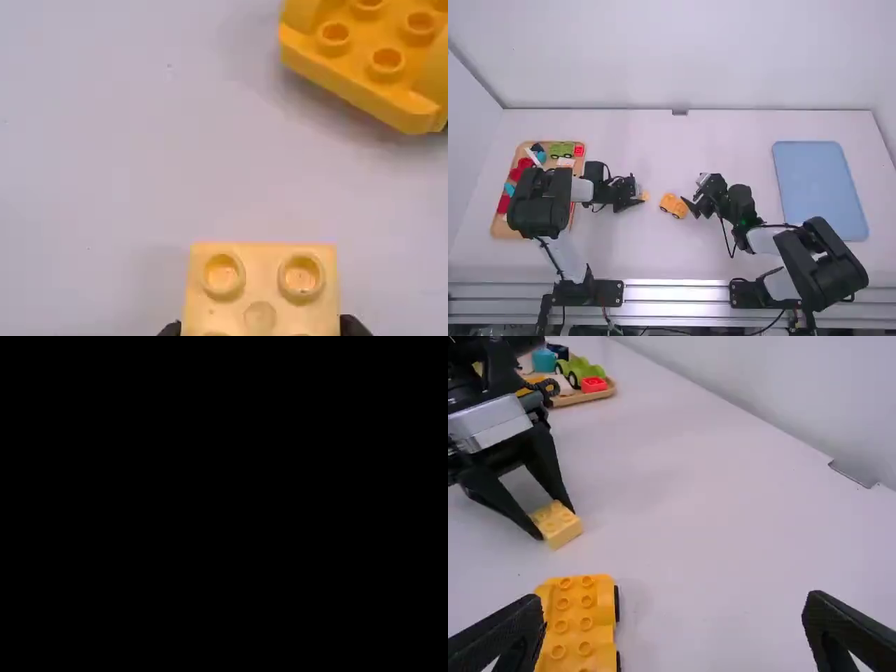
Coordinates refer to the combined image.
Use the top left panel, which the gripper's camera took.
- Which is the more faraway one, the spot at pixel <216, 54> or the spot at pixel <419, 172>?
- The spot at pixel <216, 54>.
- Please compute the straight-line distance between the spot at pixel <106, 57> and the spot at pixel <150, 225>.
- 7.0 cm.
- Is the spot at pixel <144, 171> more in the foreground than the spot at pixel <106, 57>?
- Yes.
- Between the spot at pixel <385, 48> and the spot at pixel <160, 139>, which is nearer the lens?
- The spot at pixel <385, 48>.
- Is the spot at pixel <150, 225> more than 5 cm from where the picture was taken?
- Yes.
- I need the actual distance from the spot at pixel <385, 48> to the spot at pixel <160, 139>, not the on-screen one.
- 7.2 cm.
